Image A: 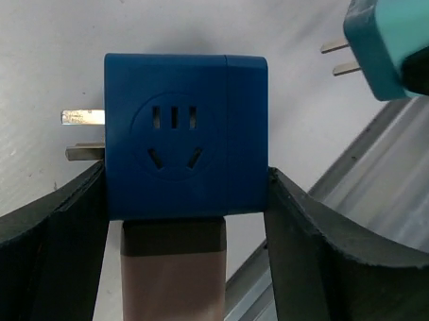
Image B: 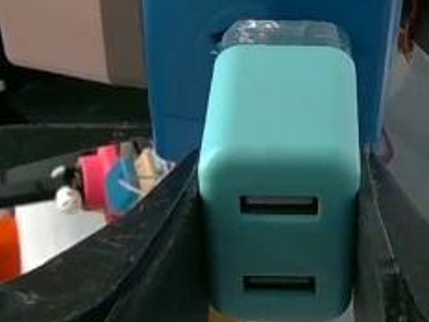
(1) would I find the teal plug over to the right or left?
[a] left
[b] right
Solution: b
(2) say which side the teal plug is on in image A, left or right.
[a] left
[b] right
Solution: b
